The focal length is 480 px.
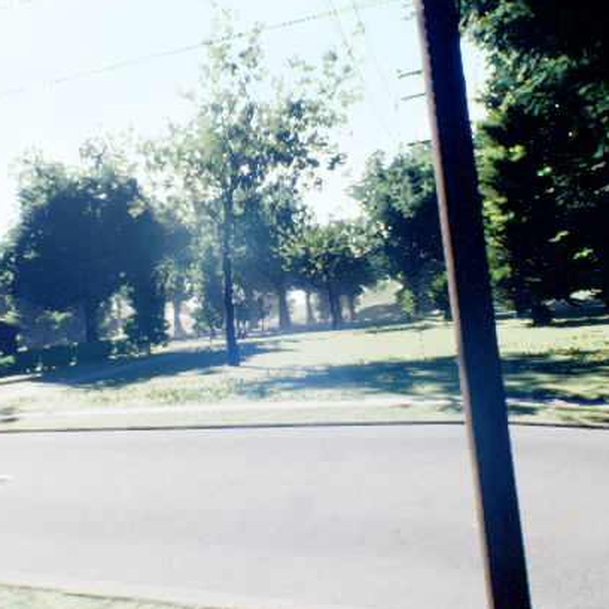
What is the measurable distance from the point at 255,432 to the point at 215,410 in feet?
12.6

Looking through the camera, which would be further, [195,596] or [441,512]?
[441,512]

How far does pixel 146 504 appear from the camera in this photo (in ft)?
29.2

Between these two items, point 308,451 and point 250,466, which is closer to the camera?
point 250,466

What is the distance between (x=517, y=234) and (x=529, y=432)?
1523 inches

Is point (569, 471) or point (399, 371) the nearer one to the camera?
point (569, 471)

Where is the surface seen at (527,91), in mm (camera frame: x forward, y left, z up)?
(40722, -17700, 17219)

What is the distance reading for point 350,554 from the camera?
6725mm

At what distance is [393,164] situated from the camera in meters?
73.1

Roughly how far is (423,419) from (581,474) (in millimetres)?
4801

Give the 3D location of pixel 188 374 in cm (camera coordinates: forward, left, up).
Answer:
(3118, 787, -468)

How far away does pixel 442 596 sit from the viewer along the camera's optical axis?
5.68 metres

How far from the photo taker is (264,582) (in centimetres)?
612

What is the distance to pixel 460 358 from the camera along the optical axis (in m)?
2.84

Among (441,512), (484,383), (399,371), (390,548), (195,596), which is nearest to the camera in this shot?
(484,383)

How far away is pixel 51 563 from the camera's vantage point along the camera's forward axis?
22.4 feet

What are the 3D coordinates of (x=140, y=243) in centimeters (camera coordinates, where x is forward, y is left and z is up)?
(6053, 2180, 805)

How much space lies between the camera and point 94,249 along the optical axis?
52113 mm

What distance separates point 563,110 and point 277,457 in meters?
40.5

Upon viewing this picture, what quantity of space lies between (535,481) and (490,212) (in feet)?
141

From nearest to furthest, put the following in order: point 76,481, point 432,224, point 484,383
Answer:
point 484,383, point 76,481, point 432,224

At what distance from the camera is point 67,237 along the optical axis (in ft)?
155

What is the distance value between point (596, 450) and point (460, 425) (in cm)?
327
